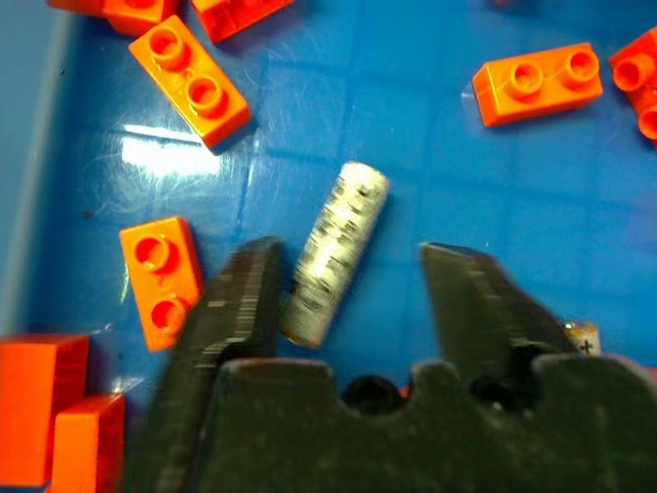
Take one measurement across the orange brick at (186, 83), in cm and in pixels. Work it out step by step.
Physical size ≈ 1.5 cm
Opposite edges: (169, 98), (214, 62)
Apparent size = √((214 − 169)² + (98 − 62)²) = 58 px
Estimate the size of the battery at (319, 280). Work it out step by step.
Physical size ≈ 4.8 cm
Opposite edges: (292, 341), (370, 168)
Apparent size = √((370 − 292)² + (341 − 168)²) = 190 px
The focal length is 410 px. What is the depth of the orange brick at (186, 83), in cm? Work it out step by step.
Depth = focal length × physical size ÷ apparent size = 410 × 1.5 ÷ 58 = 10.6 cm
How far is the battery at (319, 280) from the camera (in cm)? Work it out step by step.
Depth = focal length × physical size ÷ apparent size = 410 × 4.8 ÷ 190 = 10.4 cm
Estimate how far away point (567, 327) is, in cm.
11.7
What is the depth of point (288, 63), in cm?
12.2
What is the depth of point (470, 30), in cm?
12.7
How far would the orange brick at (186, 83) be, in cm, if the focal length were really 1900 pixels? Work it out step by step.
Depth = focal length × physical size ÷ apparent size = 1900 × 1.5 ÷ 58 = 49.1 cm
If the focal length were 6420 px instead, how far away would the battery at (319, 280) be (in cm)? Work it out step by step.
Depth = focal length × physical size ÷ apparent size = 6420 × 4.8 ÷ 190 = 162.2 cm
